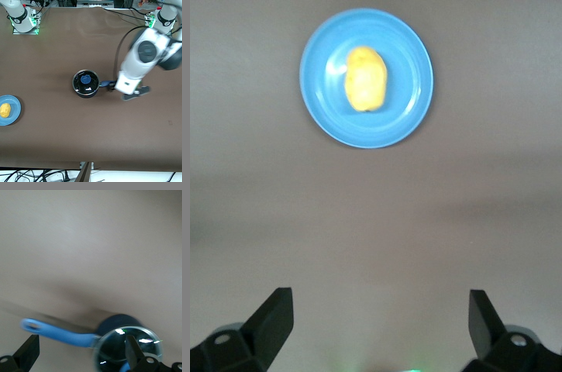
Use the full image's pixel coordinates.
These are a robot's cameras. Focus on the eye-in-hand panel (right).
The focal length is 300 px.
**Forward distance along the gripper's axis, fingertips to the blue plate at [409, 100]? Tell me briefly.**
Still 329 millimeters.

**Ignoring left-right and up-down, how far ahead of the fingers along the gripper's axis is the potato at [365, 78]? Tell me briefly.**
About 278 millimeters.

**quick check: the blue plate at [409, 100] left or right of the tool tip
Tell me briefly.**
From what I can see, right.

